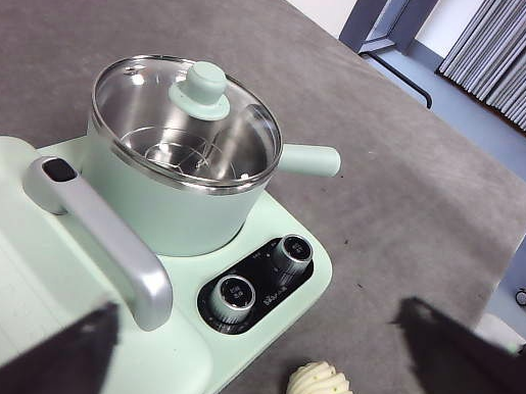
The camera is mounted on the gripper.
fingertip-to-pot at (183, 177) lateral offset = left: 56mm
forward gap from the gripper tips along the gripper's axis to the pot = 206mm
